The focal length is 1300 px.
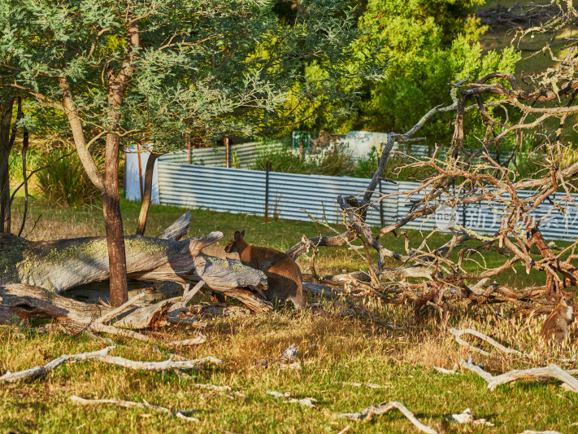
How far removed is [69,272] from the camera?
50.4 feet

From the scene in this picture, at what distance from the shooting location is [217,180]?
1533 inches

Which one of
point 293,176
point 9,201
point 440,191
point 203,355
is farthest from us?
point 293,176

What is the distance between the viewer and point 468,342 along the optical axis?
14.4 metres

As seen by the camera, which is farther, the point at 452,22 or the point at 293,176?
the point at 452,22

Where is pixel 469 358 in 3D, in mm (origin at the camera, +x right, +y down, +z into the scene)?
(1677, 1315, 12123)

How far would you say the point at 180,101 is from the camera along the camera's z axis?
45.5ft

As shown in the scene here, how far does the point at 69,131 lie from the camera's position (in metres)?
16.6

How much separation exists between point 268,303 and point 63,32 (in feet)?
17.3

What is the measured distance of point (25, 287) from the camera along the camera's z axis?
13.6 meters

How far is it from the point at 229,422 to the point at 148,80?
192 inches

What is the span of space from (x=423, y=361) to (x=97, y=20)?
14.8 feet

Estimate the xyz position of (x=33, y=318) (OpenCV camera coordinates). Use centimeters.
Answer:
(-272, 108, 1388)

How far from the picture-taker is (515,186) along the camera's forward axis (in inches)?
519

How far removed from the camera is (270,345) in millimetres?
12906

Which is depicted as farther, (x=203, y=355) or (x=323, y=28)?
(x=323, y=28)

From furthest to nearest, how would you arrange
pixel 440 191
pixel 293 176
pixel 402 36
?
pixel 402 36 → pixel 293 176 → pixel 440 191

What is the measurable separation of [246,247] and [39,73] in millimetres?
4915

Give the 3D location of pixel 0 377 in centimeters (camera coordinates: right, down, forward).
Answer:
(-224, 124, 1014)

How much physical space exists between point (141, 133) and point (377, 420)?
21.2ft

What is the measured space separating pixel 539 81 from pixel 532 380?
143 inches

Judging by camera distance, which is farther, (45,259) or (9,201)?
(9,201)

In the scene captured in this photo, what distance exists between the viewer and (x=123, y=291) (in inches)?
565
